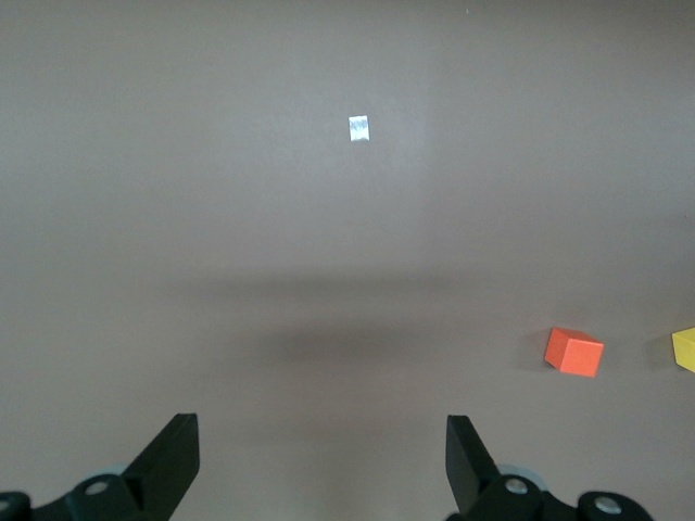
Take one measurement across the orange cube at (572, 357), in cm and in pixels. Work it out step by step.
True span ≈ 6.0 cm
Edge pixels: (569, 372), (579, 331)
Span in the image = √((579 − 569)² + (372 − 331)²) = 42 px
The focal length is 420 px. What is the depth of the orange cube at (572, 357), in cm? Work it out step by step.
Depth = focal length × true span / span in the image = 420 × 6.0 / 42 = 60.0 cm
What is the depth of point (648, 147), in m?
0.565
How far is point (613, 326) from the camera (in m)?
0.608
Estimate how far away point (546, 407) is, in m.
0.627
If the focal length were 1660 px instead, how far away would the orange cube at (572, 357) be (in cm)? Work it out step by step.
Depth = focal length × true span / span in the image = 1660 × 6.0 / 42 = 237.1 cm
